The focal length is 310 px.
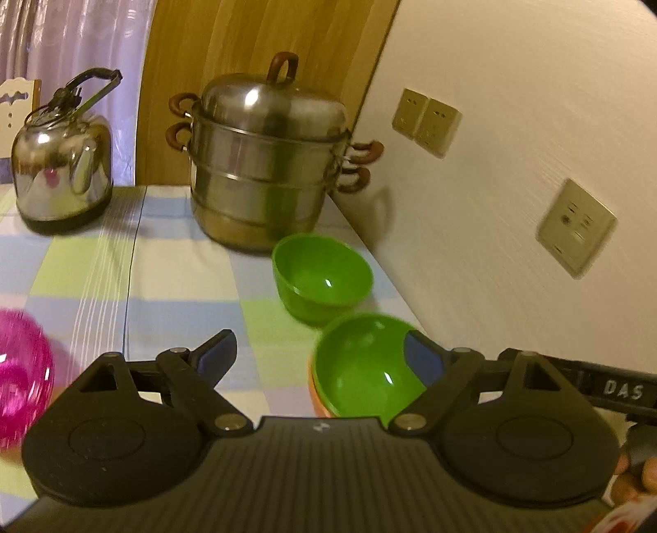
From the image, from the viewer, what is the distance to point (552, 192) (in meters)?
0.299

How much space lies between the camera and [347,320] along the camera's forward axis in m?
0.329

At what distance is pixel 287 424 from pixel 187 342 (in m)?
0.349

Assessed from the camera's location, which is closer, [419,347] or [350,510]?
[350,510]

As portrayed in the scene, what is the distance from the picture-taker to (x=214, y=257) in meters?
0.498

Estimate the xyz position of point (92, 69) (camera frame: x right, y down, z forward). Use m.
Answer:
(-0.447, -0.374, 0.387)

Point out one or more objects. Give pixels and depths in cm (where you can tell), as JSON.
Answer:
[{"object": "steel kettle", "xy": [61, 163]}, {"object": "lidded steel steamer pot", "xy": [267, 163], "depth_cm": 43.2}, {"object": "pink translucent vessel", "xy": [20, 369]}]

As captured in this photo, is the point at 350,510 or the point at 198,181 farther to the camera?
the point at 198,181

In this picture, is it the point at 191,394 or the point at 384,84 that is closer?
the point at 191,394

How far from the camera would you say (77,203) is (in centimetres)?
41.0

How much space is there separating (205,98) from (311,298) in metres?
0.341

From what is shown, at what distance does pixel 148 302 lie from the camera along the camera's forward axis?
38.6 cm

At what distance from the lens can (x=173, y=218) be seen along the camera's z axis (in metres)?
0.550

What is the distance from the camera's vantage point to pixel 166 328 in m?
0.365

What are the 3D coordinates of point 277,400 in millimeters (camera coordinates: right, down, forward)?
(-50, 166, 335)

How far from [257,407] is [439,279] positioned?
348 mm

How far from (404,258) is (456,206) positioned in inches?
6.03

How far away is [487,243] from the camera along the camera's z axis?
39.9cm
